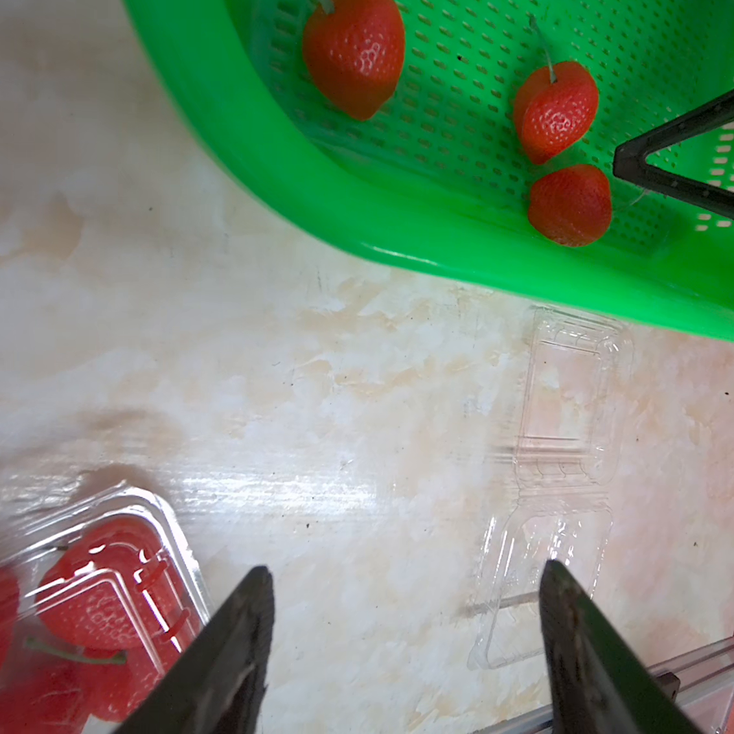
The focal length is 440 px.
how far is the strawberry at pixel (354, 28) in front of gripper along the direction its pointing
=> ~12.0 cm
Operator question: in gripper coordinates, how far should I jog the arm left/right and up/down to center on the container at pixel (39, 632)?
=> Left by 13.3 cm / down by 7.4 cm
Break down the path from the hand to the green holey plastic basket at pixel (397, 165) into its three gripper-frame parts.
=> Left by 0.2 cm / up by 6.4 cm / forward by 15.2 cm
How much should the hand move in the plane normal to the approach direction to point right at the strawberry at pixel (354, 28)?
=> Left by 1.7 cm / up by 11.0 cm
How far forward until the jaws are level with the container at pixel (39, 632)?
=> ~3.5 cm
